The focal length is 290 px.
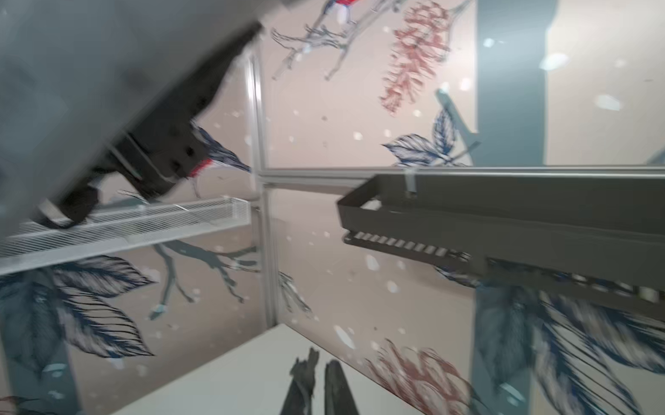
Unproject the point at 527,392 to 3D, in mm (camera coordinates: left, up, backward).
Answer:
(-288, -258, -440)

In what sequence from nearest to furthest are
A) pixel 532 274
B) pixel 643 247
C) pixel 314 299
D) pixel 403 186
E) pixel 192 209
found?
pixel 643 247, pixel 532 274, pixel 403 186, pixel 192 209, pixel 314 299

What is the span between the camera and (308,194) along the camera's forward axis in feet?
2.35

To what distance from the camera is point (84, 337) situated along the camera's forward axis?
0.56 metres

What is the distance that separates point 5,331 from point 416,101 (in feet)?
2.67

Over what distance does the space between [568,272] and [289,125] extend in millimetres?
616

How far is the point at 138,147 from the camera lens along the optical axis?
0.470ft

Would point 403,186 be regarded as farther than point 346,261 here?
No

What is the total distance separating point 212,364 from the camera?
26.35 inches

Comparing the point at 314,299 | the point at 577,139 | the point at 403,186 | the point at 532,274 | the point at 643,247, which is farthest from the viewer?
the point at 314,299

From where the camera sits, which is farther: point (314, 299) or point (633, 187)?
point (314, 299)

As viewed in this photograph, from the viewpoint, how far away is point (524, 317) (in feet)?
1.43

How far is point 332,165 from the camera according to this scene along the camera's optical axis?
2.129ft

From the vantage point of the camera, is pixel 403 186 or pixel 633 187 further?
pixel 403 186

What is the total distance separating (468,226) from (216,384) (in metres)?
0.61

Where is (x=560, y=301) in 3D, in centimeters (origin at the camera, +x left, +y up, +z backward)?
(-30.6, -12.0, -40.2)

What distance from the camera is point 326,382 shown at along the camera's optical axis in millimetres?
88

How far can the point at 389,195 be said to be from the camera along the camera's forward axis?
500mm

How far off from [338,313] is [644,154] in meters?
0.57

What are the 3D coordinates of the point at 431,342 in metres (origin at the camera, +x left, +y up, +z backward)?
(-0.180, -0.233, -0.538)

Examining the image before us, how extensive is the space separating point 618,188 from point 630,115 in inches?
3.71

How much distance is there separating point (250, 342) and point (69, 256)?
1.462 ft

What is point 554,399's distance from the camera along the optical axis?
418 mm
